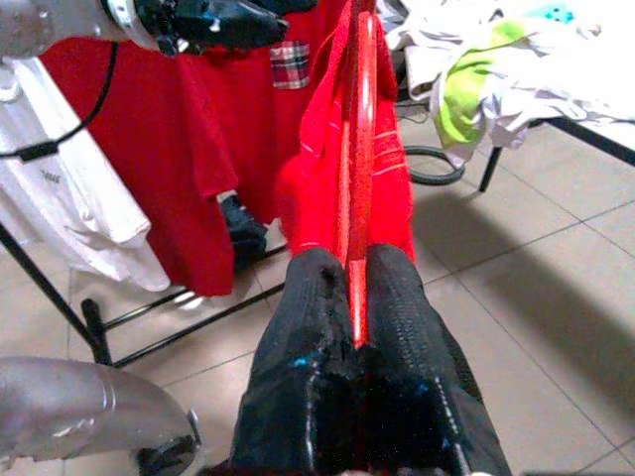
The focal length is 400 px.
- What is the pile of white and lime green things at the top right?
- It is a heap of cloth or clothes.
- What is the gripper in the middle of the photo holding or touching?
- It is holding a piece of bright red fabric between its two black fingers.
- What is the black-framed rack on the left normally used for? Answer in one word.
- Hanging
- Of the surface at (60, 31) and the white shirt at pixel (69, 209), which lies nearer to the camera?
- the surface at (60, 31)
